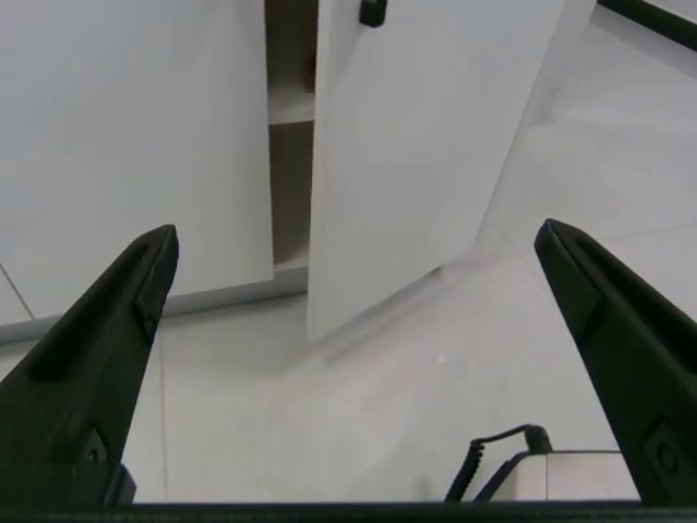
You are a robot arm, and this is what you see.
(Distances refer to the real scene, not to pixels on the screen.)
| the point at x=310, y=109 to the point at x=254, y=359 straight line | 40.7 cm |
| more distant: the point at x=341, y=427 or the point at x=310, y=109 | The point at x=341, y=427 |
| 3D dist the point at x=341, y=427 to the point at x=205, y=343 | 26.6 cm |
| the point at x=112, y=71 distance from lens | 49.6 cm |
